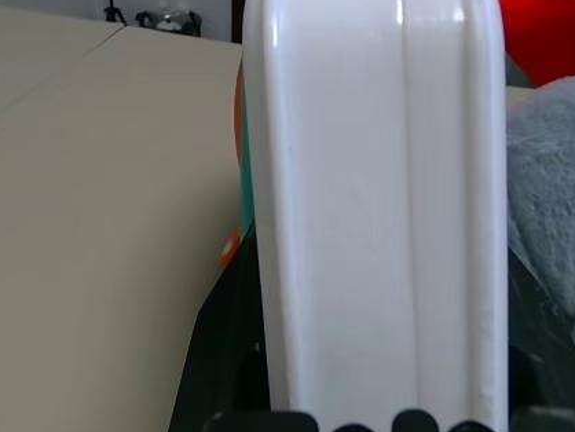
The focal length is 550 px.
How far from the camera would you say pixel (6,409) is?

0.287 m

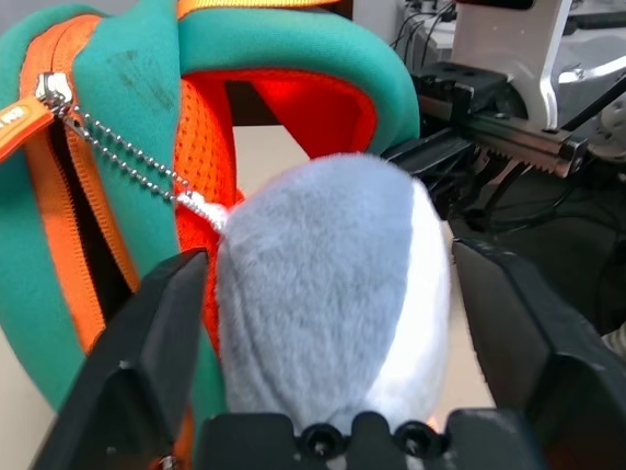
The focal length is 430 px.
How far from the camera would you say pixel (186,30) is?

0.138 m

